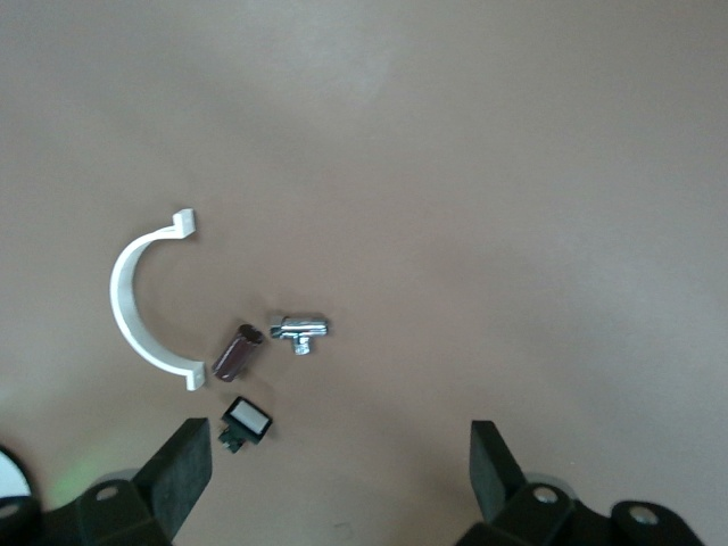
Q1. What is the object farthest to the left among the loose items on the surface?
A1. A white C-shaped piece, like a clip

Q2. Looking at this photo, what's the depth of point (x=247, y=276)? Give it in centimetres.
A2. 46.9

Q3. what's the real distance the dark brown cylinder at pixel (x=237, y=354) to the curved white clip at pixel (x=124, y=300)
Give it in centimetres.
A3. 14.3

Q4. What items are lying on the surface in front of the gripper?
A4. A white curved piece, a dark brown cylinder, a shiny metal T-shaped fitting and a small black part with a pale face

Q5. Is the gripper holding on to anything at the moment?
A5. No, it's empty

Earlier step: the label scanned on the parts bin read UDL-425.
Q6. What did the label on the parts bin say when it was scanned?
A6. UDL-425

